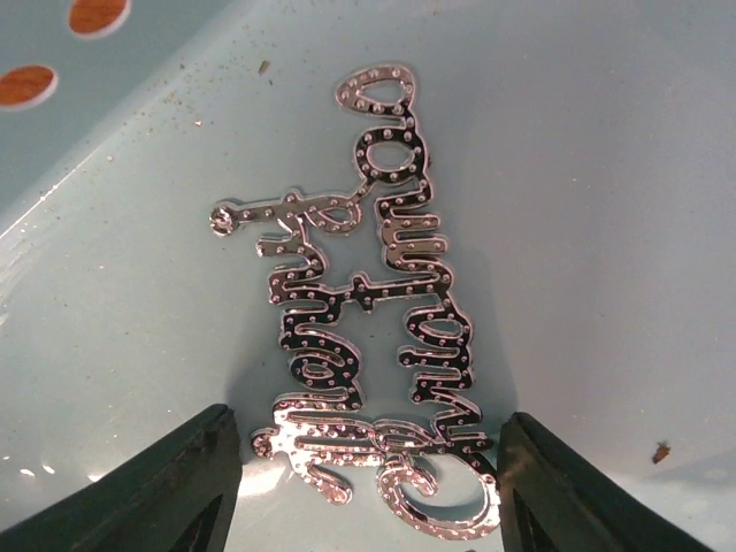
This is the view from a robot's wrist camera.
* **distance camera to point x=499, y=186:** 3.3in
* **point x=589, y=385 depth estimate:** 3.7in
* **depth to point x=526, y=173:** 3.3in
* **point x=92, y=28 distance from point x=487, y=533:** 5.1in
